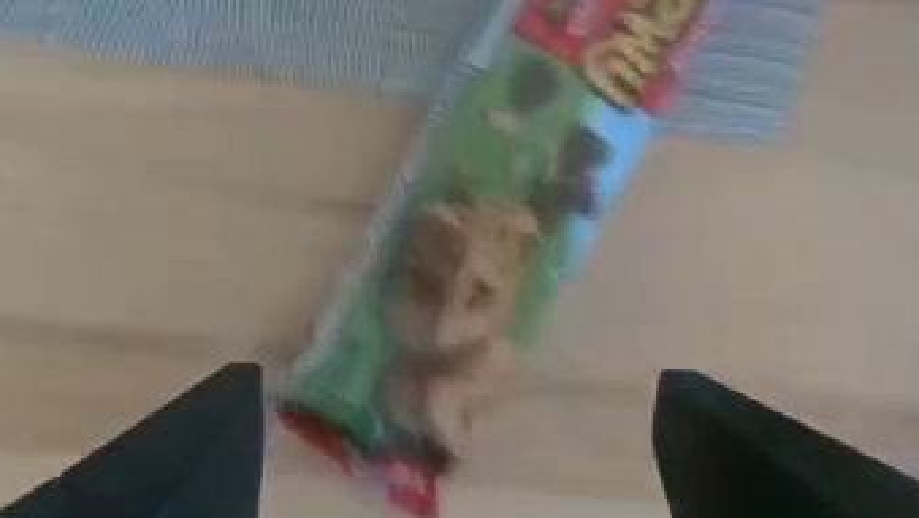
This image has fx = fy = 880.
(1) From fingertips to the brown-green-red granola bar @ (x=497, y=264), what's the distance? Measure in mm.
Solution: 38 mm
